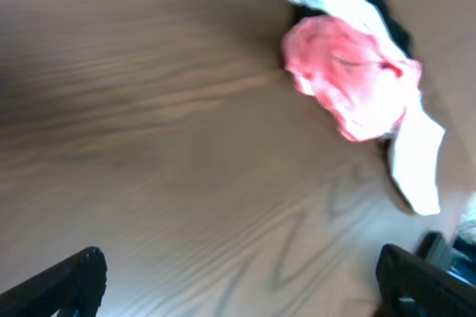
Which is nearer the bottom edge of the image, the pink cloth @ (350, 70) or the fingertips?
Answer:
The fingertips
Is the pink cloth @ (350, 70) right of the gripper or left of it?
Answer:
Right
